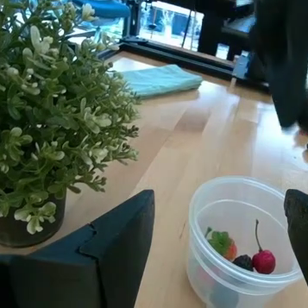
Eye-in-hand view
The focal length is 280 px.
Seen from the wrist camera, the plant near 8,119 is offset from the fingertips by 116mm left.
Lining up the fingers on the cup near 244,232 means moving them 46mm right and 121mm down.
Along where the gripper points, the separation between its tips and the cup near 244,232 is 153mm.
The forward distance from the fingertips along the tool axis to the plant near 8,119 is 61mm.
